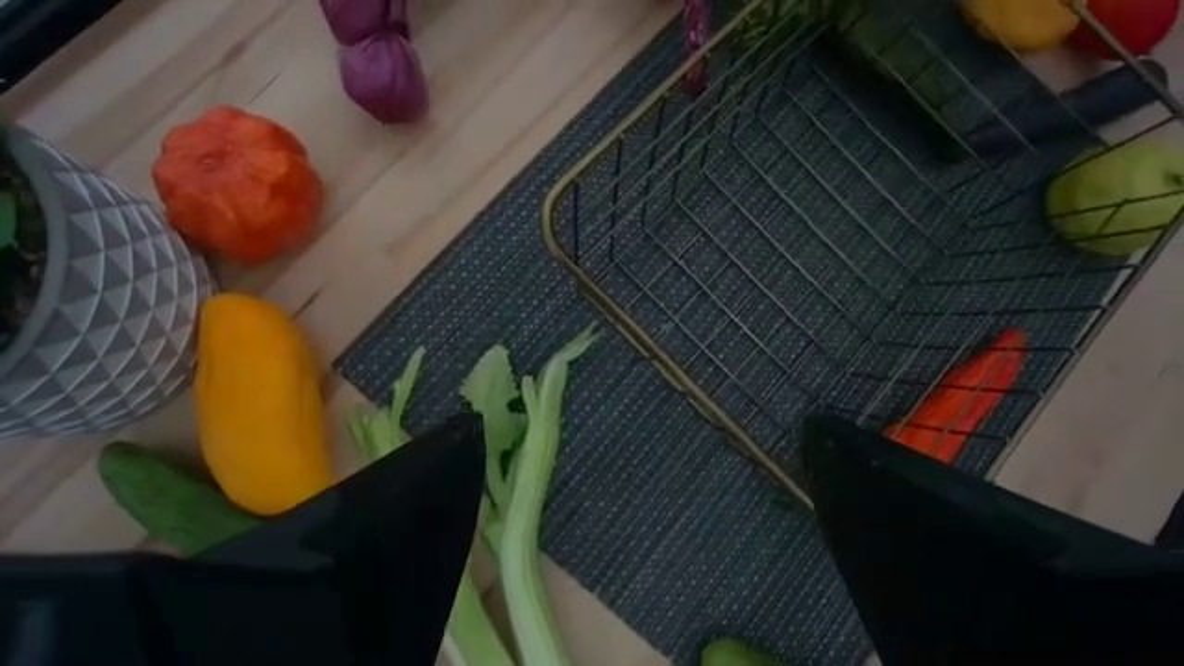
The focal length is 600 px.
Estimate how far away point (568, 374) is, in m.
0.358
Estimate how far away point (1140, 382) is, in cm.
42.2
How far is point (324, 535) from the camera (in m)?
0.060
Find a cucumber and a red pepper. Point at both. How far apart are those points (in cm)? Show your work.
Cucumber: at (174, 502), depth ≈ 29.3 cm
Red pepper: at (935, 428), depth ≈ 35.8 cm
Gap across the image ≈ 41.3 cm
Depth gap = 35.8 - 29.3 = 6.5 cm
Distance = √(gap across the image² + depth gap²) = √(41.3² + 6.5²) = 41.8 cm
